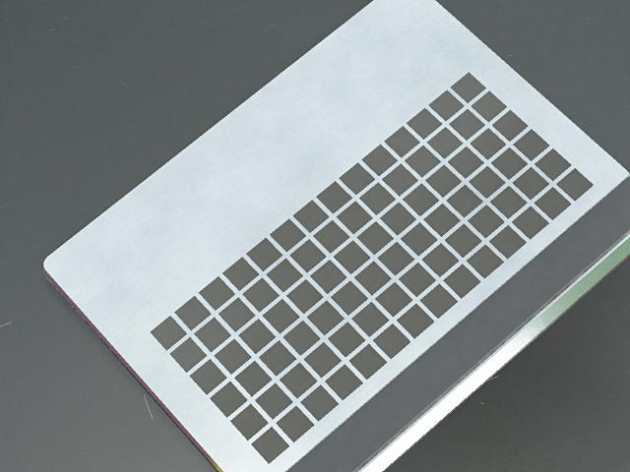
Prompt: Give an estimate of the distance between the laptop at (350, 247) and the surface at (333, 465). Answer in centimeters.
Response: 20.4 centimeters

Prompt: Estimate the camera's range to the laptop at (350, 247). Answer in centimeters.
Response: 95.4 centimeters

Prompt: Depth reading at the surface at (330, 32), in centimeters?
Response: 102.4 centimeters

Prompt: Is the surface at (333, 465) nearer to the point the photo was taken from than the surface at (585, 140)? (yes/no)
Response: yes

